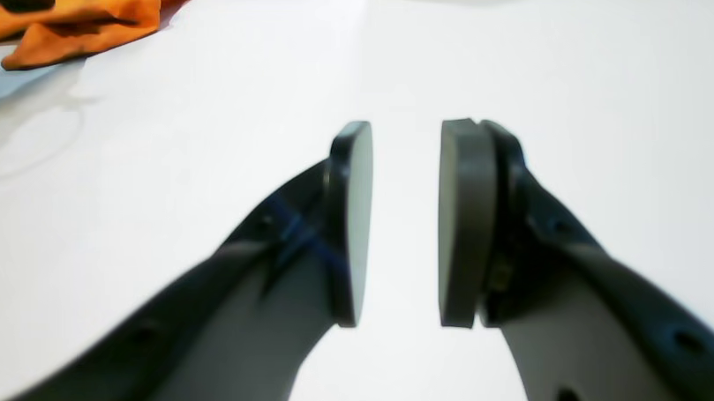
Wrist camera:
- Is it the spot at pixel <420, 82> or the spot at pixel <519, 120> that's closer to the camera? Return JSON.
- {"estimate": "spot at pixel <519, 120>"}
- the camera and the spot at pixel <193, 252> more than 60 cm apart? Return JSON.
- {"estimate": false}
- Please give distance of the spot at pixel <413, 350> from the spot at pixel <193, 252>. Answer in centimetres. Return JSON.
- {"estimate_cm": 15.1}
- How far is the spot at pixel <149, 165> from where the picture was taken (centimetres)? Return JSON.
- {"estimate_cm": 37.8}
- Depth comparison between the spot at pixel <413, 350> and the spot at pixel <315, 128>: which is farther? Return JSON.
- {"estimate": "spot at pixel <315, 128>"}
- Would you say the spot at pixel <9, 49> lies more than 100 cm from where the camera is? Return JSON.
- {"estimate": false}
